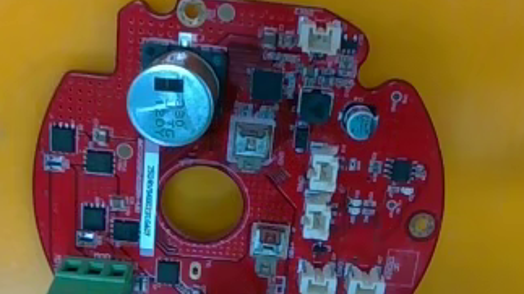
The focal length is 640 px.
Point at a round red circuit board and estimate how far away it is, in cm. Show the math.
Position in the image: (385, 203)
Endpoints: (34, 178), (441, 188)
Size in the image = √((441 - 34)² + (188 - 178)²) = 407 px
Real size ≈ 8.9 cm
Depth = focal length × real size / size in the image = 640 × 8.9 / 407 = 14.0 cm
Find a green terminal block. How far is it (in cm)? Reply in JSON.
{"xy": [101, 293], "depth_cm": 13.6}
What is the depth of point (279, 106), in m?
0.14
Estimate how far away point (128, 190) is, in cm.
14.0
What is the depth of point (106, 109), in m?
0.14
